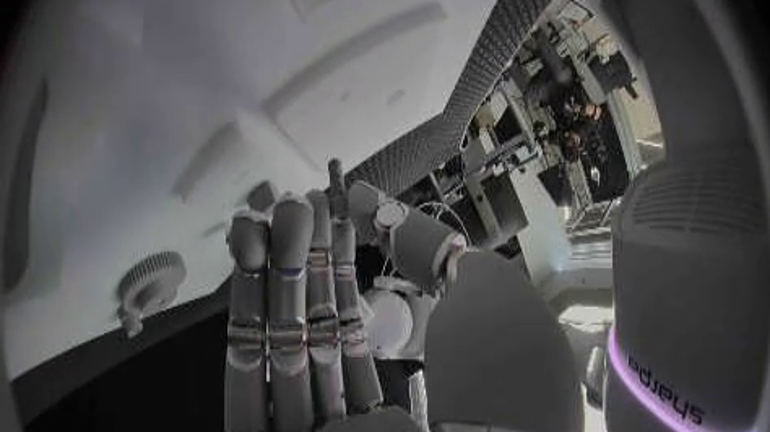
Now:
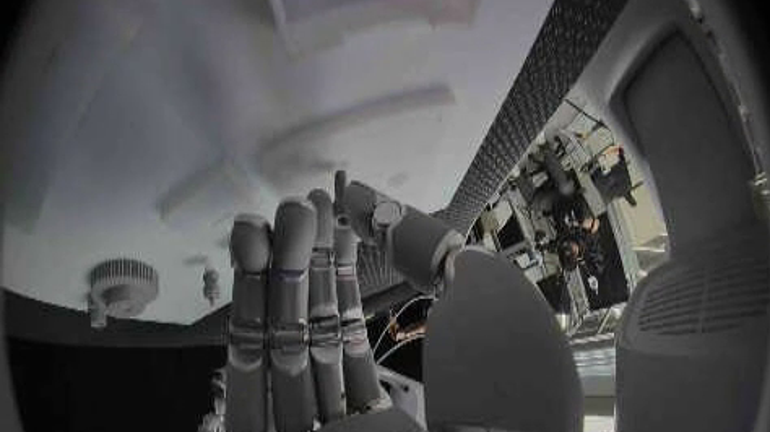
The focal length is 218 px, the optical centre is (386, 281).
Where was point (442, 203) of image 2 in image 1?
[438, 108]
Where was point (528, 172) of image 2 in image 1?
[522, 61]
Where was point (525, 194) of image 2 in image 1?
[520, 83]
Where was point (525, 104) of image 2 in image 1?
[514, 6]
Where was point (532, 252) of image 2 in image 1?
[531, 144]
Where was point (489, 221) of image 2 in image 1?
[484, 117]
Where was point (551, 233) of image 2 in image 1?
[550, 123]
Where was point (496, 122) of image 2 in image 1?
[487, 25]
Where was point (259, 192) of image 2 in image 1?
[272, 143]
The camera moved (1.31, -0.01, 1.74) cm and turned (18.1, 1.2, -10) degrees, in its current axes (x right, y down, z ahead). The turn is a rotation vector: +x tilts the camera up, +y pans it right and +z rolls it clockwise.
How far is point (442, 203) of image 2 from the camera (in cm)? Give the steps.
In image 1: (438, 108)
Lens distortion: too large to triangulate
Estimated depth ≈ 25.6 cm
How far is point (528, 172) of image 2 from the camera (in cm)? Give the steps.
In image 1: (522, 61)
Lens distortion: too large to triangulate
Estimated depth ≈ 200.8 cm
